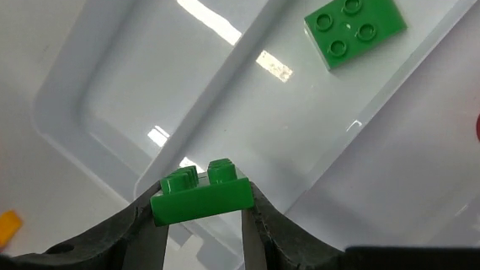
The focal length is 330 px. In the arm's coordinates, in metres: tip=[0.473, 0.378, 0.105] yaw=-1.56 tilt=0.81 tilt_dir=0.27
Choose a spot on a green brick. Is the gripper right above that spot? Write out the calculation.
Green brick: pixel (200, 193)
Where the gripper would land: (241, 164)
Offset right in the image ~ 0.012 m, ignoring height (the point only appears left of the landing spot because of the viewpoint)
Offset up in the image ~ 0.008 m, ignoring height (the point only appears below the landing spot because of the viewpoint)
Image right, in the arm's axes = (cos(yaw), sin(yaw)) = (cos(-1.56), sin(-1.56)) = (0.011, -1.000)
Image up, in the arm's axes = (-sin(yaw), cos(yaw)) = (1.000, 0.011)
Move = offset right * image right + offset up * image up = 0.012 * (0.011, -1.000) + 0.008 * (1.000, 0.011) = (0.008, -0.012) m
Target = tip + move = (0.473, 0.378) + (0.008, -0.012) = (0.481, 0.366) m
Distance to move = sqrt(0.008**2 + (-0.012)**2) = 0.014 m
Lined up (within 0.02 m)? 0.014 < 0.02, so yes
